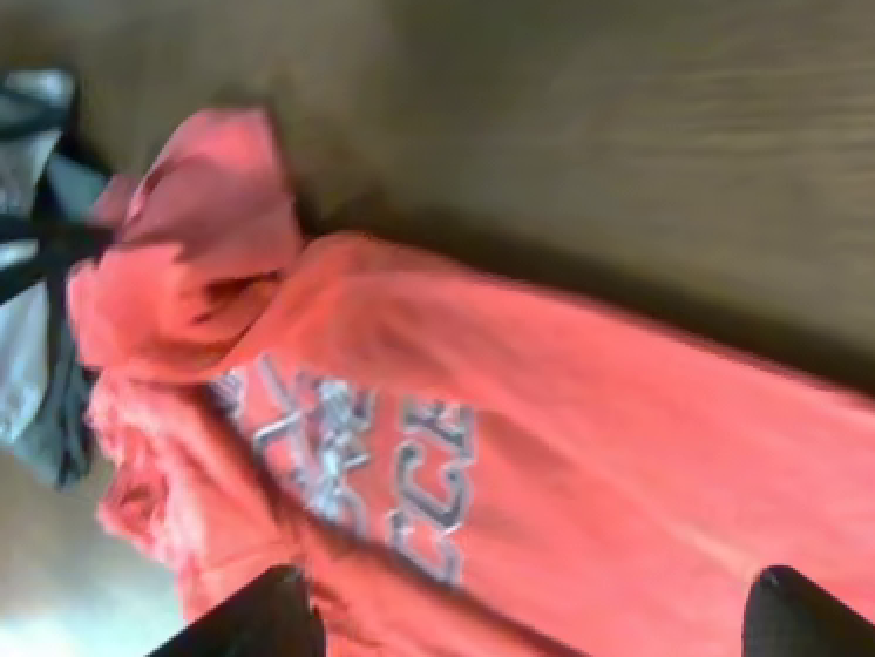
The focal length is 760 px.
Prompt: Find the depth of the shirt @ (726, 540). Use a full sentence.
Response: The shirt @ (726, 540) appears at a camera distance of 0.249m.

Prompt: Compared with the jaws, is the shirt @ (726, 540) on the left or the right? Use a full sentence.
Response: Compared with the jaws, the shirt @ (726, 540) is off to the right.

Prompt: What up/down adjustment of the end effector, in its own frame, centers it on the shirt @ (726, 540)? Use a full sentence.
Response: The gripper's vertical error to the shirt @ (726, 540), expressed in its own frame, is 0.096m down.

